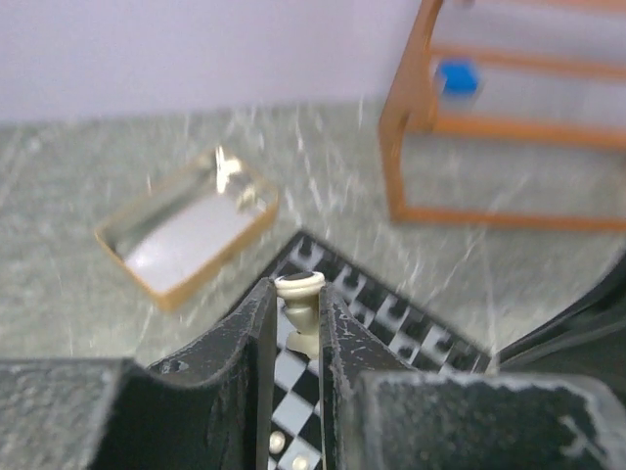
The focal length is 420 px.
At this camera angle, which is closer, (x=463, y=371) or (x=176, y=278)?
(x=463, y=371)

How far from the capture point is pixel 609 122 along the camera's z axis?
0.642m

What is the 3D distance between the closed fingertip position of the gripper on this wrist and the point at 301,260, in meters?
0.376

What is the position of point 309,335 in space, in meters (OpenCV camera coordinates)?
(-0.001, 0.033, 0.140)

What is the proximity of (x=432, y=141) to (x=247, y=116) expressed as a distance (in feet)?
0.981

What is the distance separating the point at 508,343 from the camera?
1.714 feet

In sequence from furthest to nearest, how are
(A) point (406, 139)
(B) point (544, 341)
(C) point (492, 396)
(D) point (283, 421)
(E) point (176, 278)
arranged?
(A) point (406, 139), (E) point (176, 278), (D) point (283, 421), (B) point (544, 341), (C) point (492, 396)

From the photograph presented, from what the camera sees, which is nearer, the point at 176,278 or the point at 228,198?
the point at 176,278

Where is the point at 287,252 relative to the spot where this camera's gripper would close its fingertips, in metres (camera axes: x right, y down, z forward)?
(-0.028, 0.003, 0.380)

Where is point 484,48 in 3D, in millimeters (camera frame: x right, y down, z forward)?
(224, -243, 546)

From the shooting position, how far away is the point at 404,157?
25.92 inches

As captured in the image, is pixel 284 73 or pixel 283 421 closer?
pixel 283 421

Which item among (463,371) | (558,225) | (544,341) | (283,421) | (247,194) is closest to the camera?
(544,341)

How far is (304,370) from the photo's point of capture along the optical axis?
457 mm

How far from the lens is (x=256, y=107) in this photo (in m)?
0.671

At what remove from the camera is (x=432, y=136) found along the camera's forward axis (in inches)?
27.15

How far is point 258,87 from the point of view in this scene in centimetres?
64.8

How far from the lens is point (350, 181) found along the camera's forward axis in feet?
2.037

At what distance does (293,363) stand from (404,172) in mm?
338

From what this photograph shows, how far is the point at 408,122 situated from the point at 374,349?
1.646ft

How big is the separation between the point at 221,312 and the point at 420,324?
0.772ft

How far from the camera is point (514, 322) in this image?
0.539 meters

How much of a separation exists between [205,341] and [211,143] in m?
0.568

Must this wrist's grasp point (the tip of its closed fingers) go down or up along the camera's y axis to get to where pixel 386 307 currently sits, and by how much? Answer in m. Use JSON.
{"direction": "down", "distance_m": 0.069}

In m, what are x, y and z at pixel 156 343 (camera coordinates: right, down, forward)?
(-0.174, 0.120, 0.469)

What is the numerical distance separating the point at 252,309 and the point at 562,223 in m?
0.630

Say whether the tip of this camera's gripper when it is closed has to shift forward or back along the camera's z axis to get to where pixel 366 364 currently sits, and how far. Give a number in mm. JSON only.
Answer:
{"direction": "back", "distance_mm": 72}
